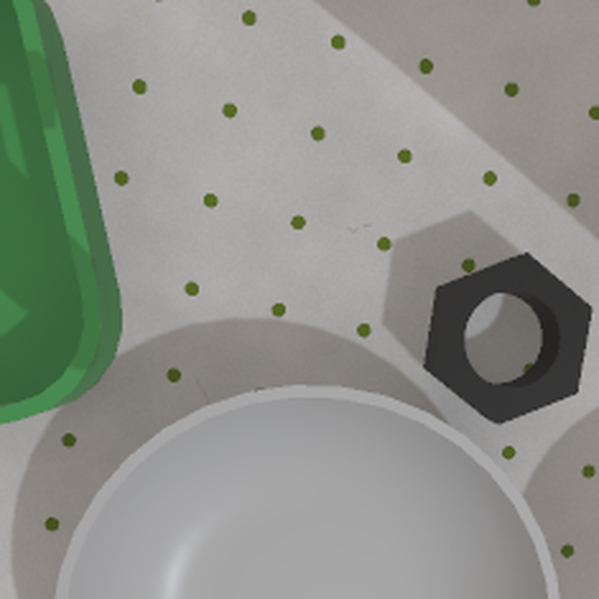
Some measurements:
Operator: Does the gap between the lens and the nut located at (x=554, y=347) exceed 0.11 m? Return a boolean.
Robot: True
Operator: What's the distance to the point at (x=452, y=373) from the camera position?
Robot: 0.247 m
Operator: The point at (x=353, y=149) is how far from the camera?
Robot: 0.269 m
Operator: From where this photo was taken, how far away is the point at (x=335, y=59)?
Robot: 0.270 m
Operator: Estimate the camera's range to the point at (x=365, y=240).
Robot: 0.269 m
Operator: Depth to the point at (x=197, y=248), please.
Robot: 0.269 m
Operator: What is the distance between the point at (x=452, y=373) and the nut located at (x=554, y=347), measured point to point?
Robot: 0.029 m
